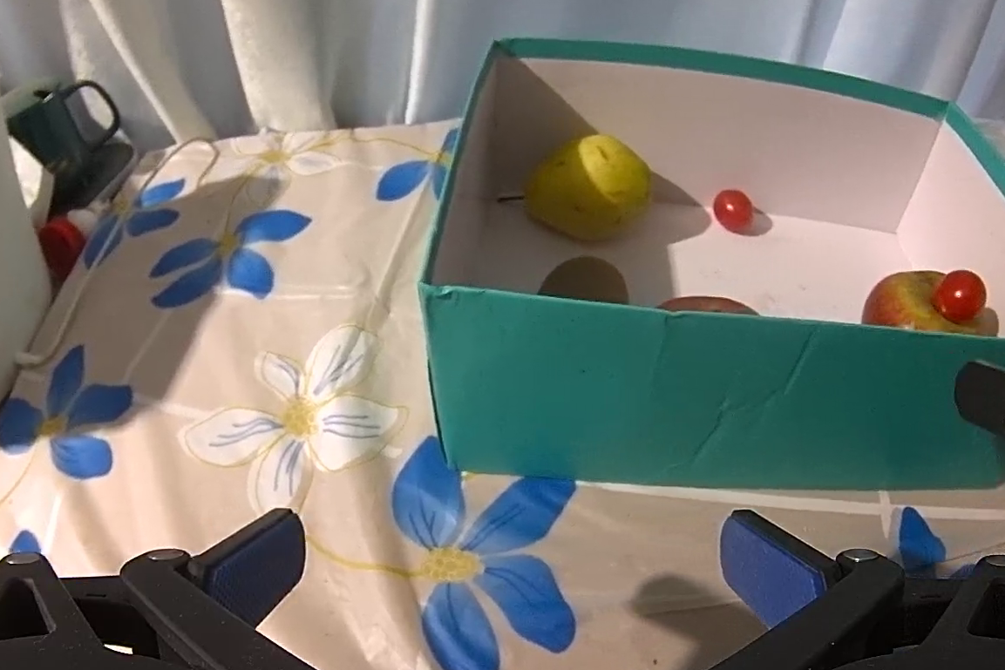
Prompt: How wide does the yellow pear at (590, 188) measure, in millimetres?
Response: 64 mm

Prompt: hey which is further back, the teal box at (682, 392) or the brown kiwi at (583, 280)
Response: It's the brown kiwi.

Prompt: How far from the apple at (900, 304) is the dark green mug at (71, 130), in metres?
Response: 0.580 m or so.

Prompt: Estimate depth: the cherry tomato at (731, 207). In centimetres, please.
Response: 37.1 cm or so.

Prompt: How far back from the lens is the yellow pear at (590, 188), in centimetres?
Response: Close to 33.6 cm.

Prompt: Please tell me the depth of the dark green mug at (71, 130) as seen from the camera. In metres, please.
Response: Approximately 0.415 m.

